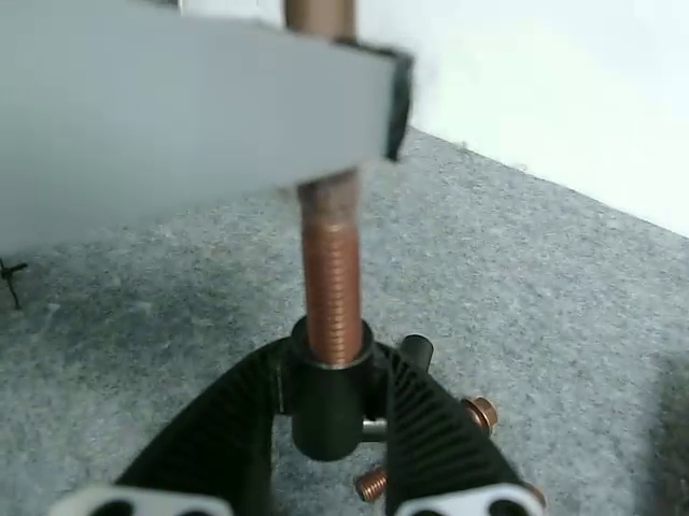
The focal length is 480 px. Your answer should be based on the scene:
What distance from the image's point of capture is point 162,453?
3.18 inches

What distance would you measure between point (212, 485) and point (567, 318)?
0.911 ft

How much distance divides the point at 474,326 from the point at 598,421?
8.0 cm

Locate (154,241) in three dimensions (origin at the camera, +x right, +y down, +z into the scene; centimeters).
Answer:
(-13.4, -1.1, 32.2)

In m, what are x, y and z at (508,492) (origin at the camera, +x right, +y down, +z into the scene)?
(0.024, 0.037, 0.077)

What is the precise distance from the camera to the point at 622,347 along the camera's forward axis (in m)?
0.293

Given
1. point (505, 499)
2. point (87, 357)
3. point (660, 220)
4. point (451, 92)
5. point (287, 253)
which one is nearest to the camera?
point (505, 499)

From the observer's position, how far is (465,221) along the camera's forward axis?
15.09 inches

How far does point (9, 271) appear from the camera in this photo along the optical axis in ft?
0.925

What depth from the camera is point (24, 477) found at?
196 mm

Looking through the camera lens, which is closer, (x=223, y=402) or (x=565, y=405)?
(x=223, y=402)

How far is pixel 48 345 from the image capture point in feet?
0.813

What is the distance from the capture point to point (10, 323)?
256mm

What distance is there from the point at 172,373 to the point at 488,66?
1.233 ft

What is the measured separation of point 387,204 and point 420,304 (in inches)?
4.55

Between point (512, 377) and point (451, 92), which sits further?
point (451, 92)

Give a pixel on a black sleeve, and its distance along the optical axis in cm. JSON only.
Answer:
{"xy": [325, 413], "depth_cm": 11.2}

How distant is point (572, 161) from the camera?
43.8 centimetres
